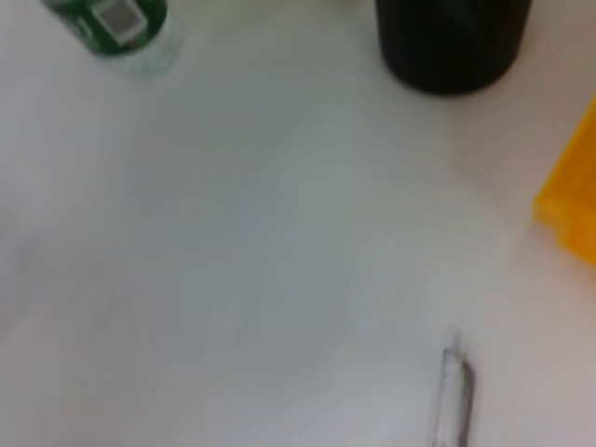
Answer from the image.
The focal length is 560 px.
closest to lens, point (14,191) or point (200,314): Point (200,314)
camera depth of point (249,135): 35 cm
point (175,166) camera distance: 35 cm
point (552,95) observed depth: 32 cm
